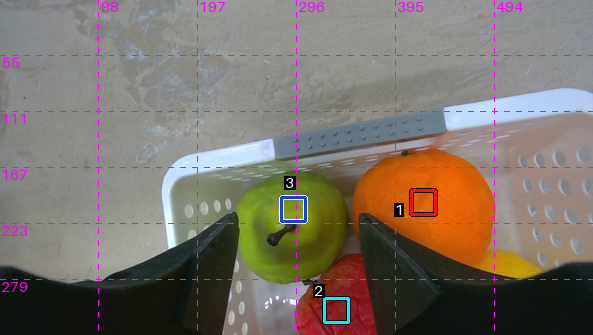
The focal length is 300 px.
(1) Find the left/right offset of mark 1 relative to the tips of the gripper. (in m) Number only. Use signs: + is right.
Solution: 0.060
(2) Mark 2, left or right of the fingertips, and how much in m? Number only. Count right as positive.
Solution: 0.020
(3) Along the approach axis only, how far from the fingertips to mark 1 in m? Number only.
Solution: 0.006
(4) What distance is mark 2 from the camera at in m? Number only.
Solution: 0.162
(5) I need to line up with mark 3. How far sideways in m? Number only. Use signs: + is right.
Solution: -0.002
